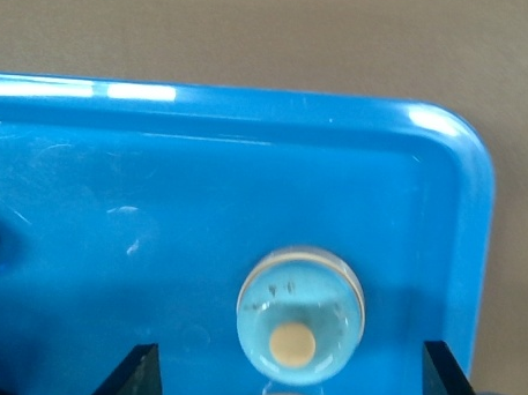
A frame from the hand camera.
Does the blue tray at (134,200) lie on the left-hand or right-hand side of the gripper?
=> left
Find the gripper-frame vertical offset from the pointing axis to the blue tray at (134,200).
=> 4.5 cm up
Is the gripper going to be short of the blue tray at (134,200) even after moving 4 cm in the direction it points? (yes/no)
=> yes
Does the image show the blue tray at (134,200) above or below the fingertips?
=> above
